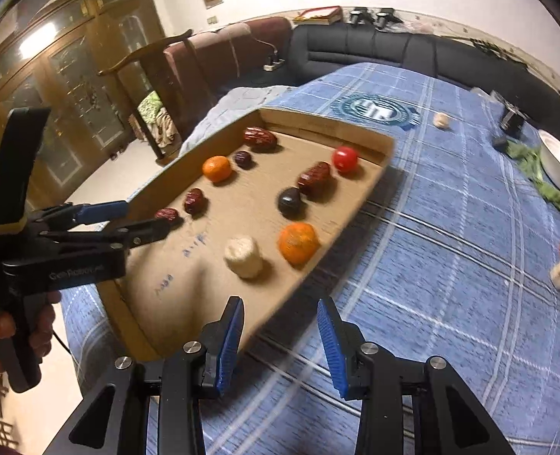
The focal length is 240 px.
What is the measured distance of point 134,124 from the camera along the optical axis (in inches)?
81.74

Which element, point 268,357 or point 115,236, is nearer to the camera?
point 115,236

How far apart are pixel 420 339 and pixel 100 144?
3.355 metres

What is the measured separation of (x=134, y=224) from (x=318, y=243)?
0.431 ft

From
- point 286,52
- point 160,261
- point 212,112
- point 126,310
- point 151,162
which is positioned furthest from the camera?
point 151,162

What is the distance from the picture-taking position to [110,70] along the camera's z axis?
1.926ft

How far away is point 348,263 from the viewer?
0.592 ft

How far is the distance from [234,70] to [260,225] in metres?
1.461

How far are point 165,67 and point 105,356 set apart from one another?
1057 millimetres

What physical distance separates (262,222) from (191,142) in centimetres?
64.3

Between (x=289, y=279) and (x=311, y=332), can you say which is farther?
(x=289, y=279)

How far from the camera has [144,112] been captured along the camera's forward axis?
1789 mm

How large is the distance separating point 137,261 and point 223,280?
0.107 m

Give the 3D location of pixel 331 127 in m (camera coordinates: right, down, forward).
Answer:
(0.060, -0.118, 0.257)

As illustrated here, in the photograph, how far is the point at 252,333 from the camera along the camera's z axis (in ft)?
0.401

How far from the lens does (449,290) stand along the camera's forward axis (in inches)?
5.82

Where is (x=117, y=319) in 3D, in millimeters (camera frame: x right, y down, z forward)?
(-126, 69, 140)

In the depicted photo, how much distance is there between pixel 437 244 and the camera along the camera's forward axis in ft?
0.573

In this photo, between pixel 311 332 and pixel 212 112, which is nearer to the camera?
pixel 311 332

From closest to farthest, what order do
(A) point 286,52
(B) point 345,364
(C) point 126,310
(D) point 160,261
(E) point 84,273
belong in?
(B) point 345,364, (E) point 84,273, (C) point 126,310, (D) point 160,261, (A) point 286,52

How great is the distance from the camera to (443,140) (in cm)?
26.4

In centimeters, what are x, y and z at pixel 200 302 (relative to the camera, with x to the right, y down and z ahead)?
(-6.4, 5.9, 17.4)

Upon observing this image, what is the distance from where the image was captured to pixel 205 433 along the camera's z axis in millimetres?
107
